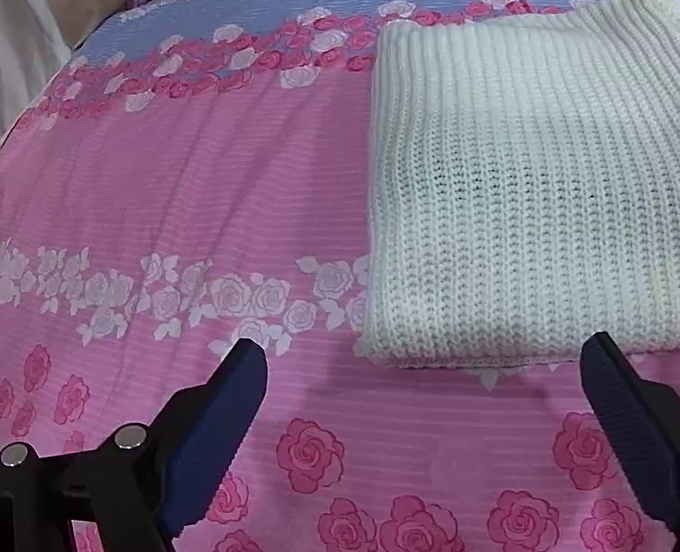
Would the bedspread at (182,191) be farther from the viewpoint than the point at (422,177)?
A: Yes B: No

A

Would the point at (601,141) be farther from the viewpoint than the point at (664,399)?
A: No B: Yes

B

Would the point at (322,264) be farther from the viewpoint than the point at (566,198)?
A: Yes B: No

A

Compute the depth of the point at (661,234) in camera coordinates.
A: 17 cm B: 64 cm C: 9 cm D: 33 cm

A

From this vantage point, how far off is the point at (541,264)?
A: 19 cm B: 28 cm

A

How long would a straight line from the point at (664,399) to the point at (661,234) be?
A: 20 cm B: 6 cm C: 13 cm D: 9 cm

C

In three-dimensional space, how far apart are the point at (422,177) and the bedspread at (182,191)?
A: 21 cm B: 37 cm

A

